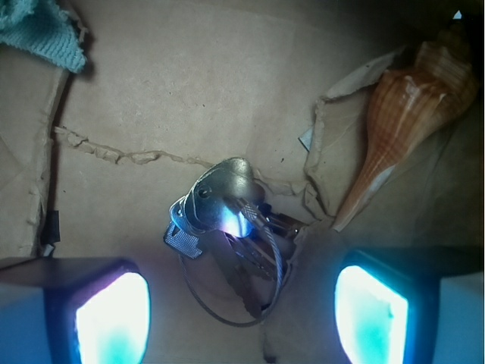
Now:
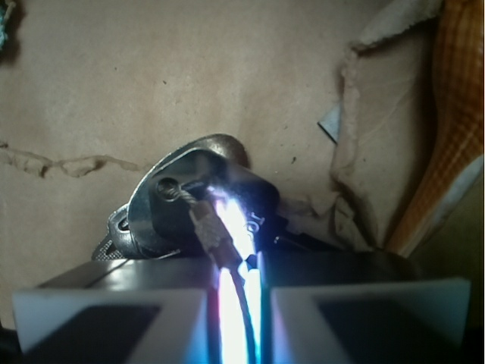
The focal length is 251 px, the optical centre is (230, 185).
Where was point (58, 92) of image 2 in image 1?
[128, 106]
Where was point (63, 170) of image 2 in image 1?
[131, 159]
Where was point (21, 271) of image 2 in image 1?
[95, 227]
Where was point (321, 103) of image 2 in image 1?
[301, 126]
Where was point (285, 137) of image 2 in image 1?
[278, 146]
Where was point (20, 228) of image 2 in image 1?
[96, 198]
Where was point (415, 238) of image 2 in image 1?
[351, 210]
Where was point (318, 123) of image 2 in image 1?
[298, 138]
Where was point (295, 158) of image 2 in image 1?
[283, 158]
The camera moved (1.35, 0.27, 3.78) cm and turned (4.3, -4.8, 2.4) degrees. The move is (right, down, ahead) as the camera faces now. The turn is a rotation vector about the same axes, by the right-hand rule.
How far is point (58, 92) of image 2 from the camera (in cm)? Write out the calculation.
In image 1: (128, 106)
Lens distortion: too large to triangulate
Depth ≈ 6.4 cm
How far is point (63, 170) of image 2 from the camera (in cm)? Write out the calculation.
In image 1: (131, 159)
Lens distortion: too large to triangulate
Depth ≈ 6.5 cm
